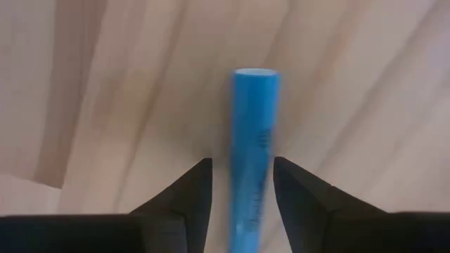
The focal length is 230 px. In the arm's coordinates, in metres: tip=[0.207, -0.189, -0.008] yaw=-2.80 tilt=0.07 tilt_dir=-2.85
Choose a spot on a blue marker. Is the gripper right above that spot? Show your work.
Blue marker: at (255, 85)
Where the gripper would land: (244, 166)
Offset right in the picture ≈ 0.002 m
Offset up in the picture ≈ 0.039 m
Picture right, in the arm's axes = (cos(yaw), sin(yaw)) = (cos(-2.80), sin(-2.80)) = (-0.942, -0.335)
Picture up, in the arm's axes = (-sin(yaw), cos(yaw)) = (0.335, -0.942)
Move = offset right × picture right + offset up × picture up = 0.002 × (-0.942, -0.335) + 0.039 × (0.335, -0.942) = (0.011, -0.037) m
New position = tip + move = (0.207, -0.189) + (0.011, -0.037) = (0.218, -0.226) m
Distance to move = √(0.011² + (-0.037)²) = 0.039 m
Lined up (within 0.02 m)? 0.039 ≥ 0.02, so no
